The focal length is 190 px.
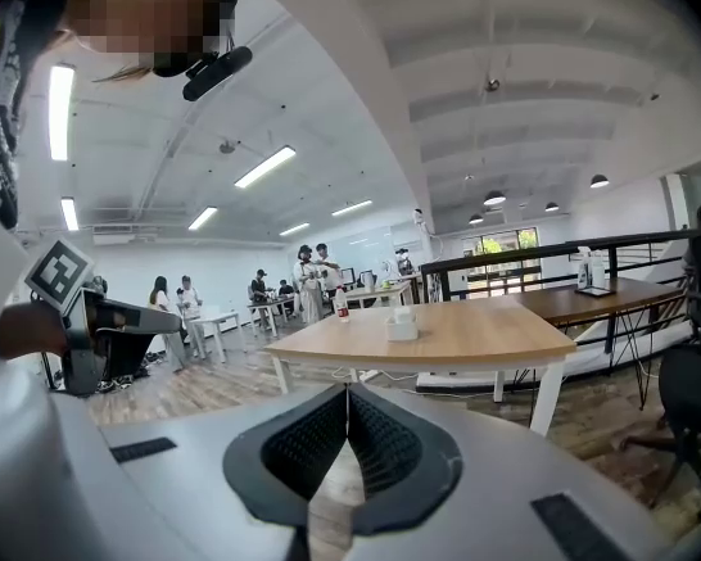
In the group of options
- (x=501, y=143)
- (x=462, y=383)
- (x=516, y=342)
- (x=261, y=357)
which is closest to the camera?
(x=516, y=342)

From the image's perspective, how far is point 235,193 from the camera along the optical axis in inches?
162.69

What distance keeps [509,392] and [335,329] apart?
126.3cm

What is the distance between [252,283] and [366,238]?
11.493 feet

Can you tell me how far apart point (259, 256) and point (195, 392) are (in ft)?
16.12

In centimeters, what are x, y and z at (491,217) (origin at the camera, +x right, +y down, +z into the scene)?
(444.6, -203.9, 528.5)

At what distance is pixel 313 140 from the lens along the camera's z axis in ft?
10.51

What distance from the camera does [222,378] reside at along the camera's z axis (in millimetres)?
2067

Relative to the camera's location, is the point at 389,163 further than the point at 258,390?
Yes

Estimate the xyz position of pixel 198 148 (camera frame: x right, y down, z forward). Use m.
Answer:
(-2.516, -2.246, 2.401)

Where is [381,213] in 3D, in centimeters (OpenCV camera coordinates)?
(95.6, -203.9, 575.2)

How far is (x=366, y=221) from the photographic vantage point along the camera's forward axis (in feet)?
19.42

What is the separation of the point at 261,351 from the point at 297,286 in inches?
51.13

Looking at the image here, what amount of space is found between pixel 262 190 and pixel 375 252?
355.3 centimetres

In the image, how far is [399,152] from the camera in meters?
1.72

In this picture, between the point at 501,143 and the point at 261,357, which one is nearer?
the point at 261,357

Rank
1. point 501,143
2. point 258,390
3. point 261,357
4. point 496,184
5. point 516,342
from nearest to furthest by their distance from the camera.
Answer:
point 516,342
point 258,390
point 261,357
point 501,143
point 496,184

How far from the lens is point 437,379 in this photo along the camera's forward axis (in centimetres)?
134.0

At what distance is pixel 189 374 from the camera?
2.24 meters

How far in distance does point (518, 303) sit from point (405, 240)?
197.70 inches

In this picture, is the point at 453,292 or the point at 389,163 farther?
the point at 389,163

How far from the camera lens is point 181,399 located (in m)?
1.52

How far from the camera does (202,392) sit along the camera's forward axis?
170.5cm
